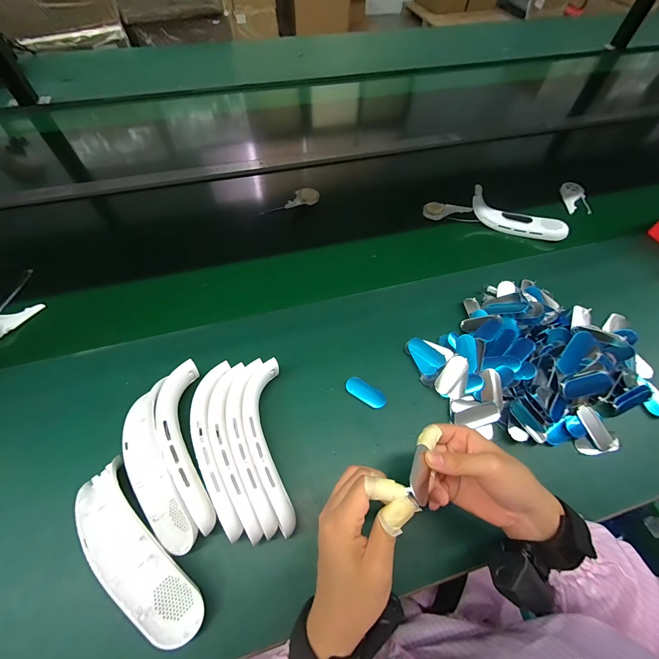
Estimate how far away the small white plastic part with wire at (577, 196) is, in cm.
67.3
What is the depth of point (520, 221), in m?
0.595
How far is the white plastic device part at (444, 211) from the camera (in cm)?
64.2
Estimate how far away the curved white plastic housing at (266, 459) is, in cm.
37.4
